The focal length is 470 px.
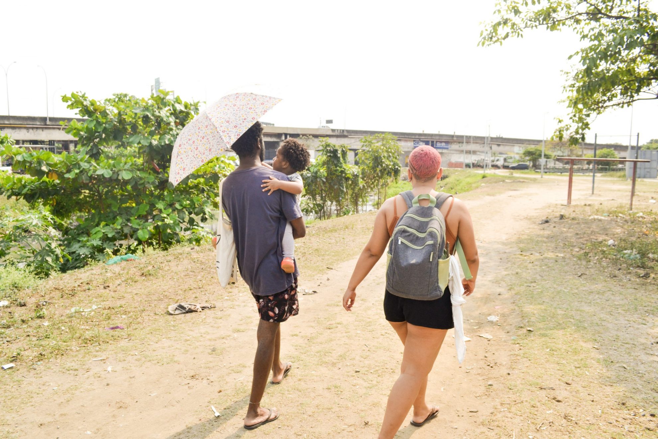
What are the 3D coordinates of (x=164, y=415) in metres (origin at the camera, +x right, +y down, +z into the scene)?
(-1.08, 1.28, 3.06)

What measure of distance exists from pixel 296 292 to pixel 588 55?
7.35 meters

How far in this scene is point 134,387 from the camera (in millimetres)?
3428

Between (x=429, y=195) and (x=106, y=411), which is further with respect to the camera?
(x=106, y=411)

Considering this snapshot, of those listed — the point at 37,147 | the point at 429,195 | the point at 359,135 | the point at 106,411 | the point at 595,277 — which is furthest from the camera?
the point at 359,135

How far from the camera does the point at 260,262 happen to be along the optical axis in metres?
2.74

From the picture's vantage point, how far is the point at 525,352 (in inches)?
155

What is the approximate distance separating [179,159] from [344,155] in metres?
12.2

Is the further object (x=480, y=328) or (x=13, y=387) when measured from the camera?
(x=480, y=328)

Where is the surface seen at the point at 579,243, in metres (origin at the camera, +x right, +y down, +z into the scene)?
(4.35, 0.42, 8.12)

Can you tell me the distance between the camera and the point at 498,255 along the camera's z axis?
7.59m

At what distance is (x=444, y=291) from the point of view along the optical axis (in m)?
2.39

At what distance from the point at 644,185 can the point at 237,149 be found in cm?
2334

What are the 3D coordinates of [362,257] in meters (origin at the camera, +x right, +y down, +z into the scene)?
(0.19, 0.21, 2.63)

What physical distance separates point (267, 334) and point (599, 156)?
4905cm

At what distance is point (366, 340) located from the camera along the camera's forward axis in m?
4.33

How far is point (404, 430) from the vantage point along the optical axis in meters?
2.88

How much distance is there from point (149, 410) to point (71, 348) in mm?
1372

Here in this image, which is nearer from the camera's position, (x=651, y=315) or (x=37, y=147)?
(x=651, y=315)

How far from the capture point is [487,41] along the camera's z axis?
9984 millimetres

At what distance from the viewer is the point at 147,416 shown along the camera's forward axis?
3.06 metres

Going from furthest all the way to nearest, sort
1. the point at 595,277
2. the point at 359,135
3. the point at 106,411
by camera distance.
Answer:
the point at 359,135 → the point at 595,277 → the point at 106,411

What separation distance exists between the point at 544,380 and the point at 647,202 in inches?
527
